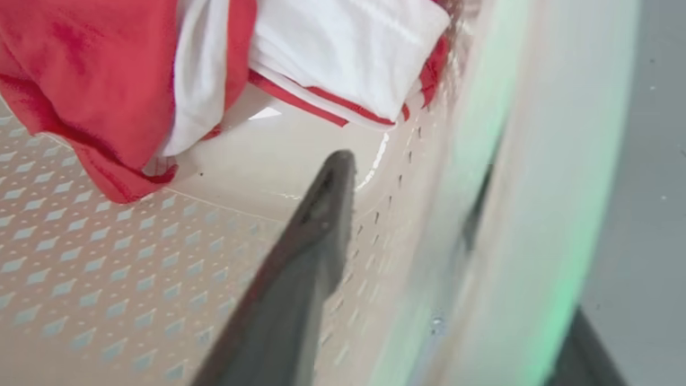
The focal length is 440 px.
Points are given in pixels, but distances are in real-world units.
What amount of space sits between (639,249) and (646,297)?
0.032 metres

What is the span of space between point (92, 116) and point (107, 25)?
4.8cm

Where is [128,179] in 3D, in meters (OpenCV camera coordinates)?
(-0.113, -0.008, 0.250)

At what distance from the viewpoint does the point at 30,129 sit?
0.237m

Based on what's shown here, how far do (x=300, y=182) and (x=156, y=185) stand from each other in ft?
0.258

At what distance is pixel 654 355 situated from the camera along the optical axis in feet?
0.856

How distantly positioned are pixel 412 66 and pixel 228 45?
0.082 m

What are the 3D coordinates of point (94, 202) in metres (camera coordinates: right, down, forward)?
(-0.132, 0.004, 0.255)

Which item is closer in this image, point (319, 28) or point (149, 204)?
point (319, 28)

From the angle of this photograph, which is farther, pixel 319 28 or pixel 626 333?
pixel 626 333

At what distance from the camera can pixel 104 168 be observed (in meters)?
0.244

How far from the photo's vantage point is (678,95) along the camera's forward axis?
0.207 metres

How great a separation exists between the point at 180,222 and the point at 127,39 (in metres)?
0.103

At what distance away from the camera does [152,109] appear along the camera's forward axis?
0.211 m

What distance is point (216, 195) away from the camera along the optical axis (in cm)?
27.3

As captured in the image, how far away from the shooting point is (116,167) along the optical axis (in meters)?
0.244

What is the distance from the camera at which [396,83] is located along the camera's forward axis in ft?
0.629

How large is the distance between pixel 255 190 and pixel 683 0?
25.2 cm

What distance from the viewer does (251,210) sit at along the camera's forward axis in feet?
0.887

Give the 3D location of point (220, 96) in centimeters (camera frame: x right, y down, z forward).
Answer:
(-5.6, -4.5, 20.8)

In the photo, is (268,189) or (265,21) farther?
(268,189)
